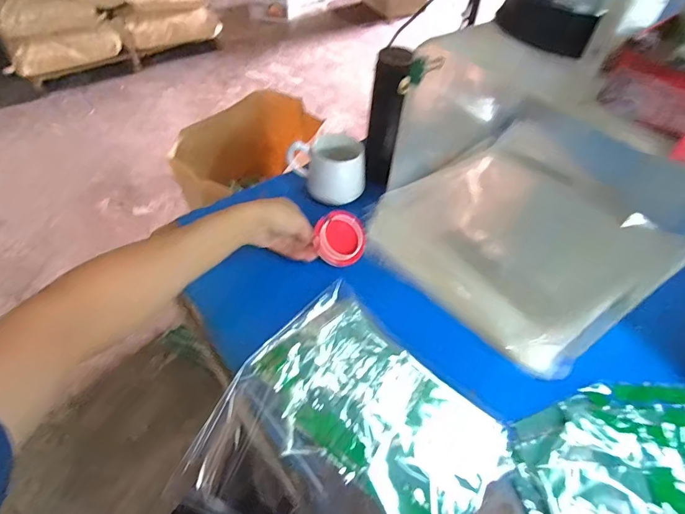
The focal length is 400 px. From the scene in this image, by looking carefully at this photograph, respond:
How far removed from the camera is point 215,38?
7.490 ft

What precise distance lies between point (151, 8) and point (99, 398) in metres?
1.76

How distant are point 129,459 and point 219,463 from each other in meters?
0.89

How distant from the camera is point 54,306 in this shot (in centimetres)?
33.8

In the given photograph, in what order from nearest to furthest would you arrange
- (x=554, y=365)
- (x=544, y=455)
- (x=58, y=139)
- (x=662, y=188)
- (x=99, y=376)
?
1. (x=544, y=455)
2. (x=554, y=365)
3. (x=662, y=188)
4. (x=99, y=376)
5. (x=58, y=139)

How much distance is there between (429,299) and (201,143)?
678 millimetres

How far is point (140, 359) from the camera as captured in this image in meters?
1.27

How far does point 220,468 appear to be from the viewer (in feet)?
1.39

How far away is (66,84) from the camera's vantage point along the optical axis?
1.94 metres

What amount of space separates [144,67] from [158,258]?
2.12 metres

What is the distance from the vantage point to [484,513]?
1.343 ft

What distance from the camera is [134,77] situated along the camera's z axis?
80.91 inches

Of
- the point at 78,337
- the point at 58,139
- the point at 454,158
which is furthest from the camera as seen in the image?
the point at 58,139

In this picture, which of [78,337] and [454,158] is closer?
[78,337]

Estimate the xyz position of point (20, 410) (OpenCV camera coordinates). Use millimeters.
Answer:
(-230, 109, 285)

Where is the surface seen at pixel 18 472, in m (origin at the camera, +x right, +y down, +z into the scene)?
(-0.828, 0.550, 1.022)

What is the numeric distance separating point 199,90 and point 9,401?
7.051 feet

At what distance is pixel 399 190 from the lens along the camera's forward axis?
65.6cm

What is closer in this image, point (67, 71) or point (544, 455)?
point (544, 455)

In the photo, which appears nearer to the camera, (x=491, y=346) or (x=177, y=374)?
(x=491, y=346)

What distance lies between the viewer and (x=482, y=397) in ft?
1.59

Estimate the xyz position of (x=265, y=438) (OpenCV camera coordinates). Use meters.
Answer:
(-0.086, 0.201, 0.443)

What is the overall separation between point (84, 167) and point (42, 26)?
59.5cm
